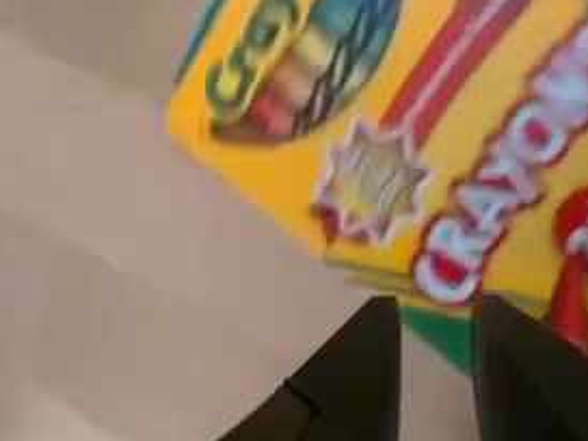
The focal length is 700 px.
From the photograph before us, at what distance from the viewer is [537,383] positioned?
0.238 feet

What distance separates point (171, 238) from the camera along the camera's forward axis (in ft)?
0.60

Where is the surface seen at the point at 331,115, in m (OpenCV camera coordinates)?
(0.007, -0.019, 0.128)

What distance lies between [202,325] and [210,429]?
28 mm

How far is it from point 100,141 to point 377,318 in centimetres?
11.9

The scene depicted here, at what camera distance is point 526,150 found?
0.368ft

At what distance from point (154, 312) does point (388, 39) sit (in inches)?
4.05

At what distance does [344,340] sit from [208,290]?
0.10m

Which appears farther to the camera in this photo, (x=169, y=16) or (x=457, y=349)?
(x=169, y=16)

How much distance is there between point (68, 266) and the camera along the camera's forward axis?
7.94 inches

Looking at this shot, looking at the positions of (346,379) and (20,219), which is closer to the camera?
(346,379)

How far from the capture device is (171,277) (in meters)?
0.18

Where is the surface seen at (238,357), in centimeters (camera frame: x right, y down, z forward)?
(-1.3, 3.4, 17.9)

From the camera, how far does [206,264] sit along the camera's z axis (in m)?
0.18

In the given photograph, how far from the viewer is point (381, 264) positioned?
12.8cm

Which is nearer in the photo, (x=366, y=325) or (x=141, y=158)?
(x=366, y=325)

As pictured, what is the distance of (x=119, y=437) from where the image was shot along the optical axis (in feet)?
0.66

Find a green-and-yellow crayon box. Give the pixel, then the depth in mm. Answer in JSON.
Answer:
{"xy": [442, 126], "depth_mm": 118}
